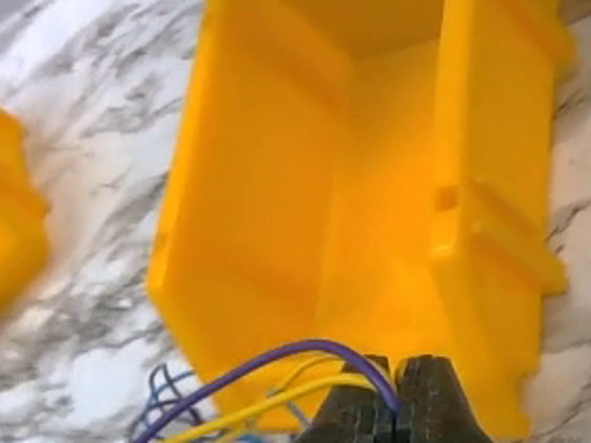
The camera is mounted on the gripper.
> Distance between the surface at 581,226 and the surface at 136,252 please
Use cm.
Best guess: 24.6 cm.
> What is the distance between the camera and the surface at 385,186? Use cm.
34.0 cm.
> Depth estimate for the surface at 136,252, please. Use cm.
Approximately 44.7 cm.
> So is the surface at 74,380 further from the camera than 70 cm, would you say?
no
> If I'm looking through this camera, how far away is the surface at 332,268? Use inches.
13.4 in, roughly.
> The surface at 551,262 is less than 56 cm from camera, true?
yes
